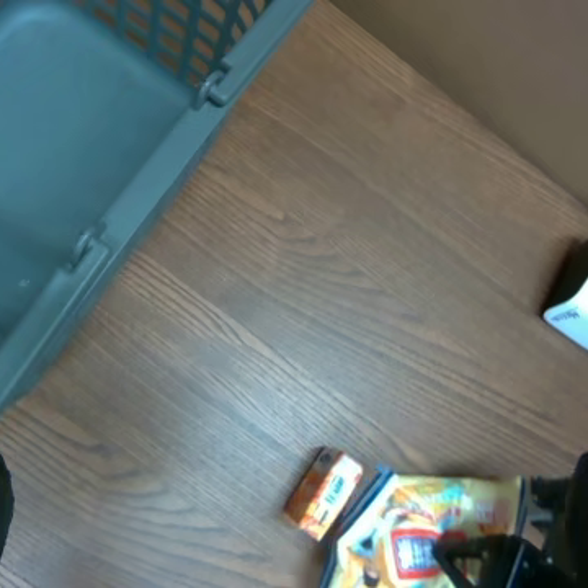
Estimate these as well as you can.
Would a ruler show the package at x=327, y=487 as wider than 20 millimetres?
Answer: yes
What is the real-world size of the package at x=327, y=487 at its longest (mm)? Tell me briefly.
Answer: around 75 millimetres
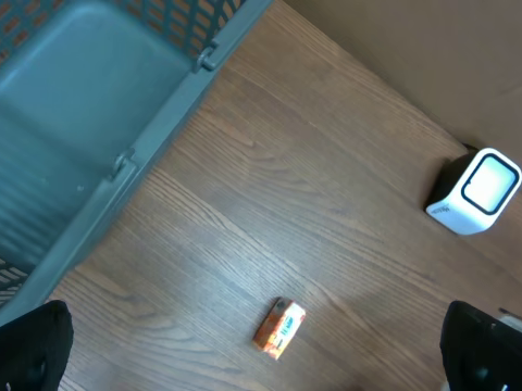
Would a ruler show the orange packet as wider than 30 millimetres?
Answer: yes
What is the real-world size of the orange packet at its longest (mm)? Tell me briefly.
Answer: around 74 millimetres
